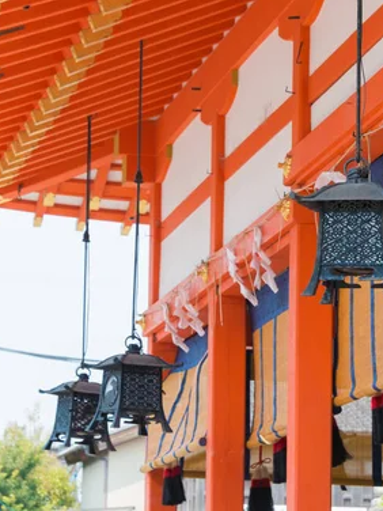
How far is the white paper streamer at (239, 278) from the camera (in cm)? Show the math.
Endpoints: (224, 248), (253, 305)
Real size ≈ 39.8 cm
Size in the image = √((253 - 224)² + (305 - 248)²) = 64 px
Focal length ≈ 2490 px
Distance = focal length × real size / size in the image = 2490 × 39.8 / 64 = 1548.5 cm
